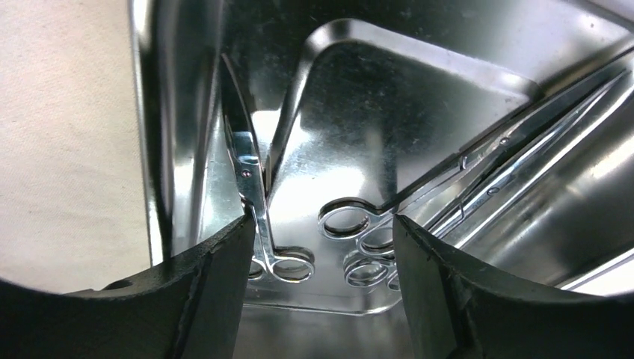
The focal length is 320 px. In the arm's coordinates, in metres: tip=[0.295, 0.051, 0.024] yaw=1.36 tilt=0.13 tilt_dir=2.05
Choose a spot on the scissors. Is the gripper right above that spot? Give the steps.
Scissors: at (285, 263)
Where the gripper would land: (320, 209)
Offset right in the picture ≈ -0.020 m
Offset up in the picture ≈ -0.048 m
Picture right, in the arm's axes = (cos(yaw), sin(yaw)) = (cos(1.36), sin(1.36)) = (0.209, 0.978)
Picture up, in the arm's axes = (-sin(yaw), cos(yaw)) = (-0.978, 0.209)
Move = offset right * picture right + offset up * picture up = -0.020 * (0.209, 0.978) + (-0.048) * (-0.978, 0.209) = (0.043, -0.030) m
Target = tip + move = (0.295, 0.051) + (0.043, -0.030) = (0.338, 0.021) m
Distance to move = sqrt(0.043^2 + (-0.030)^2) = 0.052 m
Lined up (within 0.02 m)? 0.052 >= 0.02, so no
